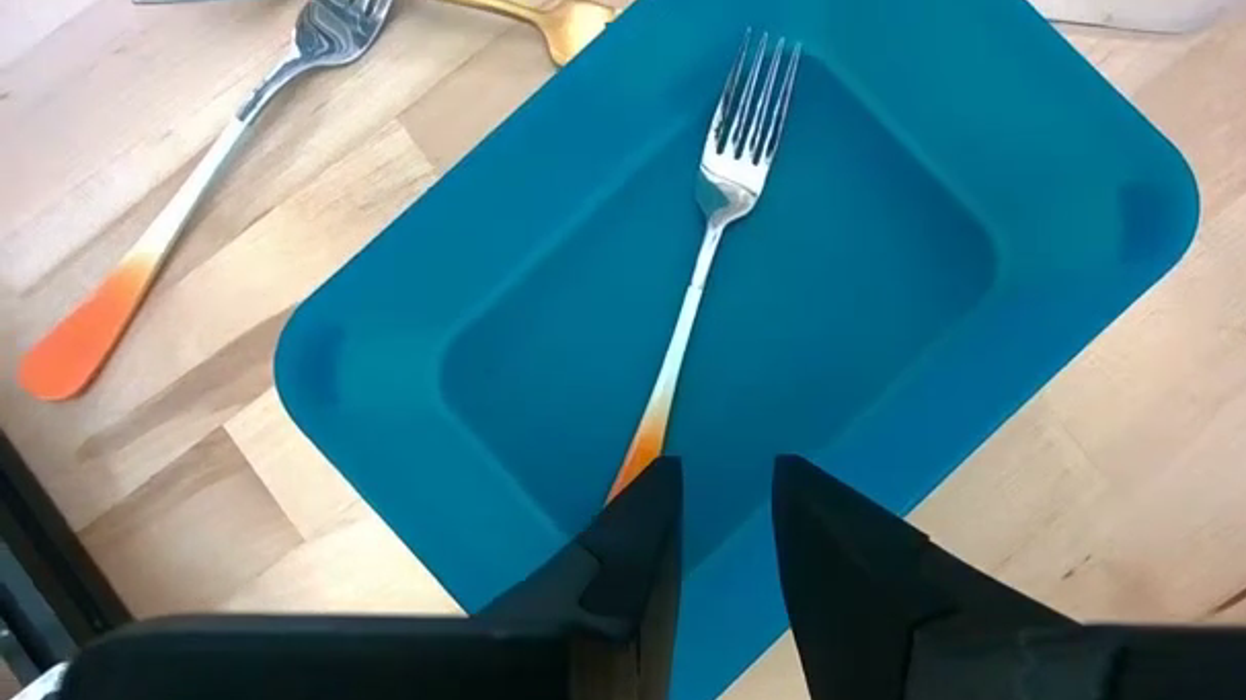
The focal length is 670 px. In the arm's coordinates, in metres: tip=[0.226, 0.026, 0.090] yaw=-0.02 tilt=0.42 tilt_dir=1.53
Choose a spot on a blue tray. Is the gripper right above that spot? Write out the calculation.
Blue tray: at (1027, 216)
Where the gripper would land: (692, 449)
Offset right in the image ≈ 0.099 m
Offset up in the image ≈ 0.069 m
Image right, in the arm's axes = (cos(yaw), sin(yaw)) = (cos(-0.02), sin(-0.02)) = (1.000, -0.020)
Image up, in the arm's axes = (-sin(yaw), cos(yaw)) = (0.020, 1.000)
Move = offset right × image right + offset up × image up = 0.099 × (1.000, -0.020) + 0.069 × (0.020, 1.000) = (0.100, 0.067) m
Target = tip + move = (0.226, 0.026) + (0.100, 0.067) = (0.326, 0.093) m
Distance to move = √(0.100² + 0.067²) = 0.120 m
Lined up (within 0.02 m)? 0.120 ≥ 0.02, so no
